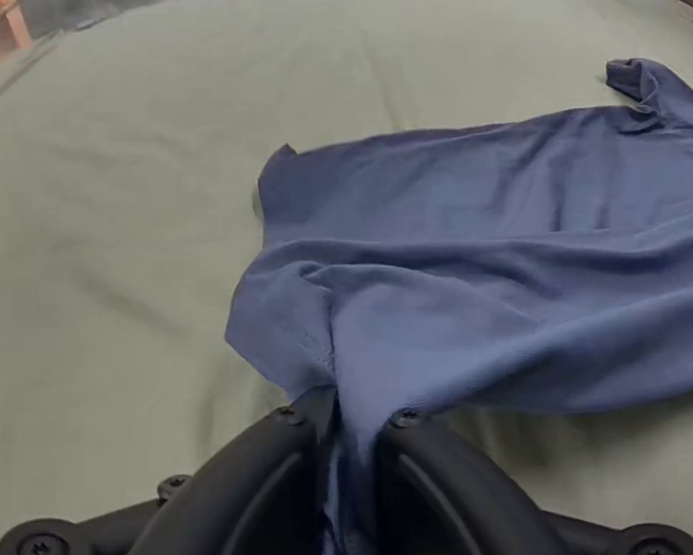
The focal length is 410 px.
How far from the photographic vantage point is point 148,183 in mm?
359

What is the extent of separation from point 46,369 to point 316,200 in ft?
0.812

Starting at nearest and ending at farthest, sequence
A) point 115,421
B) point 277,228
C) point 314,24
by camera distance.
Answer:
point 115,421 < point 277,228 < point 314,24

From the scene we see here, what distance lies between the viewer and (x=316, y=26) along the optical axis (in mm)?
573

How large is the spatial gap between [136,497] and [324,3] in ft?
2.571

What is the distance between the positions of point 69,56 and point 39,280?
61.1 cm

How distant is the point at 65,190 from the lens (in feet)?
1.189

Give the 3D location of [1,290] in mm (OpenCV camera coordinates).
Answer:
(-315, 25, 290)

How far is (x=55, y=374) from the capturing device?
0.813 ft

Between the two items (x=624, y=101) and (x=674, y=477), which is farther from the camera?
(x=624, y=101)

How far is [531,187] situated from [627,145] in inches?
5.90

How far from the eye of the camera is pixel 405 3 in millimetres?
636

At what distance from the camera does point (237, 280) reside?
11.41 inches

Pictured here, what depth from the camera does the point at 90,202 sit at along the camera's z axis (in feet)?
1.141

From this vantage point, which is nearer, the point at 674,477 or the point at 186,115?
the point at 674,477

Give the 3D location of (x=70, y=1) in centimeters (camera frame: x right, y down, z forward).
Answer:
(-301.6, -279.7, 301.2)

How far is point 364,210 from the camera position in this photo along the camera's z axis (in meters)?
0.303

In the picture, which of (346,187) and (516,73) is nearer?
(346,187)

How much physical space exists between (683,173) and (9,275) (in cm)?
65.8

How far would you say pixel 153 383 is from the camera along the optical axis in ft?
0.808

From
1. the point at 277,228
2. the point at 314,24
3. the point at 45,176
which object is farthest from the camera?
the point at 314,24

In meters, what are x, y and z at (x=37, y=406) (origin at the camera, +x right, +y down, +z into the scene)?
(-0.218, 0.100, 0.232)

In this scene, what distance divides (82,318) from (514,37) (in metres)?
0.679
